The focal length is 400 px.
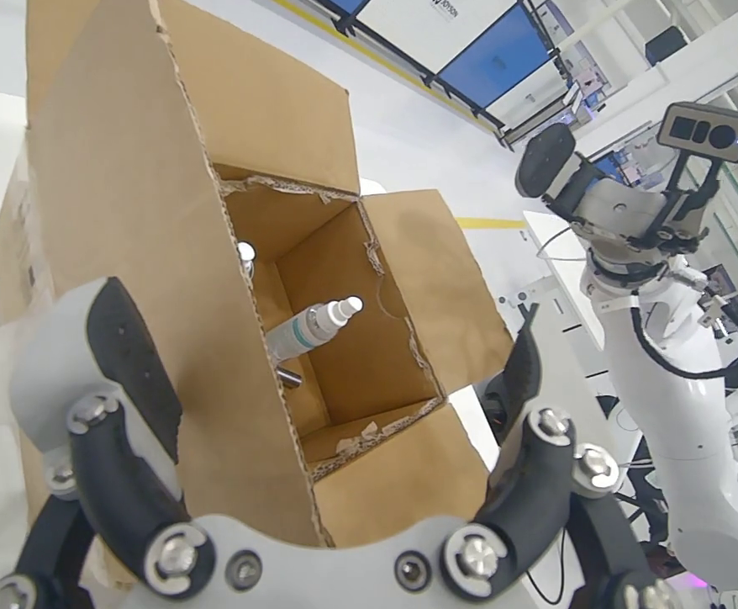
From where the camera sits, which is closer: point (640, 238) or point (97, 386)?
point (97, 386)

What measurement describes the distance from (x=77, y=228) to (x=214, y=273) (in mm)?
99

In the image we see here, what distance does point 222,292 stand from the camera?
0.384 ft

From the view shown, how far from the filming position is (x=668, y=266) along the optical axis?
1.175 ft

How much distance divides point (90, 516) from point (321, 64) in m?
2.72

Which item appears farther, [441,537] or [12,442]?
[12,442]

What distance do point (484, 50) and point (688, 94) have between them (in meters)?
2.72

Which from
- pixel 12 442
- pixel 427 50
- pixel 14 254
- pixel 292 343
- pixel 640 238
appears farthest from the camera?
pixel 427 50

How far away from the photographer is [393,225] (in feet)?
1.49

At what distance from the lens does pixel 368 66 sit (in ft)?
9.46

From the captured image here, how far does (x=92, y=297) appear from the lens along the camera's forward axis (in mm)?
87

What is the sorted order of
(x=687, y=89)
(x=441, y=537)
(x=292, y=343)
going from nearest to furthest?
1. (x=441, y=537)
2. (x=292, y=343)
3. (x=687, y=89)

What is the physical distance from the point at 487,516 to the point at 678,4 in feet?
23.71

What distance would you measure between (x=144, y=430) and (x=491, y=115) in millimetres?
5513

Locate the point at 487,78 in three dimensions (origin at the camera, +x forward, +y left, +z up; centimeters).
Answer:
(415.6, -123.6, 235.4)

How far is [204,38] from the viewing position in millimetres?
285

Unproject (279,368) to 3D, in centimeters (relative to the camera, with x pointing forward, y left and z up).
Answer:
(44.0, 9.8, -7.1)

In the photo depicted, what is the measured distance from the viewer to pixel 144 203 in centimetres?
13.4

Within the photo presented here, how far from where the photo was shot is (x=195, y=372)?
4.89 inches

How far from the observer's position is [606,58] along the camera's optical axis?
5422 millimetres

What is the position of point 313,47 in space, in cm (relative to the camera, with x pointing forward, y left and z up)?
(234.4, 33.3, 157.5)

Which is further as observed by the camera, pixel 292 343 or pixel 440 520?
pixel 292 343

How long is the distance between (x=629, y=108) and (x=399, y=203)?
5995 millimetres
